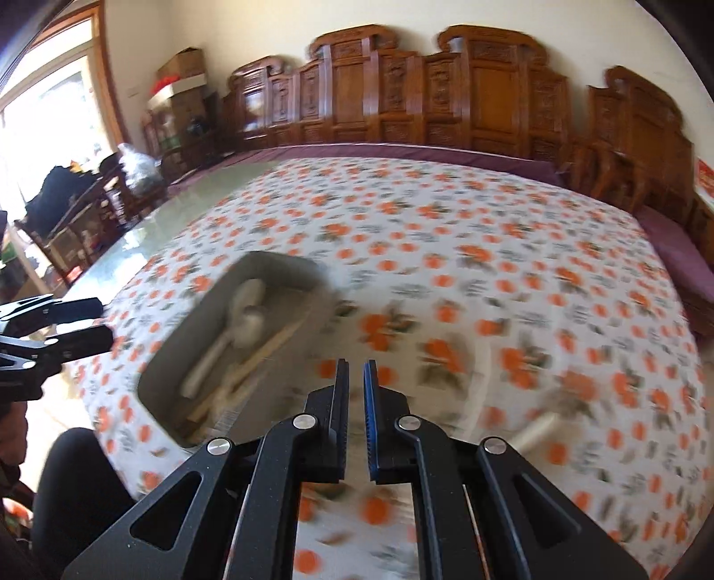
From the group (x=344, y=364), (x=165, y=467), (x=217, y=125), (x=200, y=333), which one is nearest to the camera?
(x=344, y=364)

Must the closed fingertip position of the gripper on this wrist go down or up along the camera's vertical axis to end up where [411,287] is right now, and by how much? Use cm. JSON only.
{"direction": "up", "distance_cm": 5.1}

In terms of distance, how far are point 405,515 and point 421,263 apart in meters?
0.274

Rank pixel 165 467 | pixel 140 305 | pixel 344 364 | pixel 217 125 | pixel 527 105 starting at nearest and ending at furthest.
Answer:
pixel 344 364 < pixel 165 467 < pixel 140 305 < pixel 527 105 < pixel 217 125

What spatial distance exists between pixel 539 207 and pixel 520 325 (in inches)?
12.38

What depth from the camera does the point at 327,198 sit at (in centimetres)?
49.8

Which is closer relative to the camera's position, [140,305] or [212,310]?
[212,310]

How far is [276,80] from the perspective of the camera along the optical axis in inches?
47.70

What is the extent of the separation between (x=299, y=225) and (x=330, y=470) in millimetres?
419

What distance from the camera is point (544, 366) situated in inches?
8.24

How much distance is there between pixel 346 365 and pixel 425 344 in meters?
0.154

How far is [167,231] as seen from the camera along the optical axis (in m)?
0.548

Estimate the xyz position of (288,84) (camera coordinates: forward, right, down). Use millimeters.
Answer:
(1206, -396, -1275)

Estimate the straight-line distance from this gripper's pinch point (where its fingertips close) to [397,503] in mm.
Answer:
114

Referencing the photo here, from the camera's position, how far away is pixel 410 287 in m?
0.303

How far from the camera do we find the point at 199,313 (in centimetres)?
25.4

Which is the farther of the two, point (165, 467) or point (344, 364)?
point (165, 467)

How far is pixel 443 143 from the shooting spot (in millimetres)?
1067

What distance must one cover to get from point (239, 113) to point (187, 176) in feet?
1.921

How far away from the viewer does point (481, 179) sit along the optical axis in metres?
0.505

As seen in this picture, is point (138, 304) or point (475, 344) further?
point (138, 304)

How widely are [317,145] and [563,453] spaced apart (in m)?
1.510

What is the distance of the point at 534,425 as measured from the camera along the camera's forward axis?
174mm

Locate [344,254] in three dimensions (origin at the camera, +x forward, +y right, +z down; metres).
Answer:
(0.363, -0.014, -0.062)

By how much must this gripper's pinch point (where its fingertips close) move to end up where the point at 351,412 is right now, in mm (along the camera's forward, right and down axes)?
(85, -4, 55)

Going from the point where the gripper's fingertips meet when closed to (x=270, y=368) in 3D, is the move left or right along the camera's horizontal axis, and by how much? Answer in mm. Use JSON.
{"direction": "left", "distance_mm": 65}

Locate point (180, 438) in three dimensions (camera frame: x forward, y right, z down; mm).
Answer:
(195, -163, 128)
